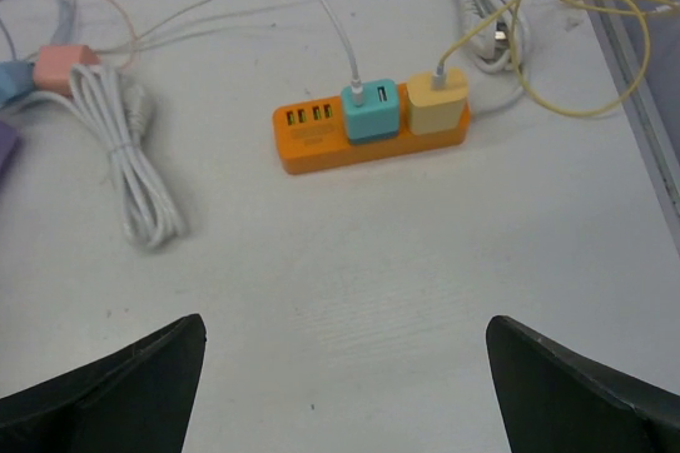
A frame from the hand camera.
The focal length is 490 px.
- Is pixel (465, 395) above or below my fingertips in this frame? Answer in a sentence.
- In the frame, pixel (465, 395) is below the fingertips.
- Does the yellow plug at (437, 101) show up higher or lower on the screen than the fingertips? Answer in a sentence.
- In the frame, the yellow plug at (437, 101) appears higher than the fingertips.
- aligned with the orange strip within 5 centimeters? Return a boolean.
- False
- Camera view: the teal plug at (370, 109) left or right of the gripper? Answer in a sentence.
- Relative to my fingers, the teal plug at (370, 109) is on my right.
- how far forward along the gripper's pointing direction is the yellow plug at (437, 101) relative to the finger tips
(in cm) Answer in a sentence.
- Only counting the approach direction, the yellow plug at (437, 101) is forward of the fingertip plane by 23 centimeters.
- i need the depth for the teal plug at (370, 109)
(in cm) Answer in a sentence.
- The z-distance from the camera to the teal plug at (370, 109) is 35 centimeters.
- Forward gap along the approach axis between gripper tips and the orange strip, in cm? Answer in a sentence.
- Counting only the direction the gripper points, the orange strip is ahead of the jaw tips by 25 centimeters.
